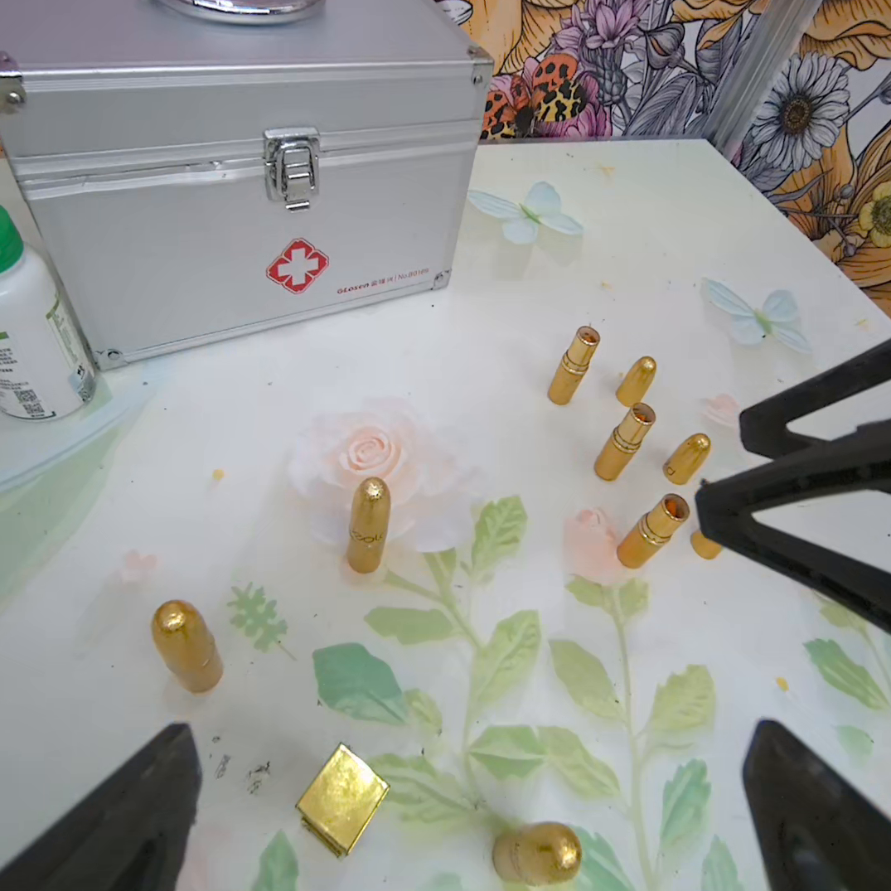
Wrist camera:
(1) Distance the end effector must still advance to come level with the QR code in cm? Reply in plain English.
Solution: Along the gripper's pointing direction, the QR code lies ahead of the fingertips by 21.8cm.
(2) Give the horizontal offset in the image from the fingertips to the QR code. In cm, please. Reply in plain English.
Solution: The left/right gap between the gripper fingers and the QR code measures 24.3cm left.
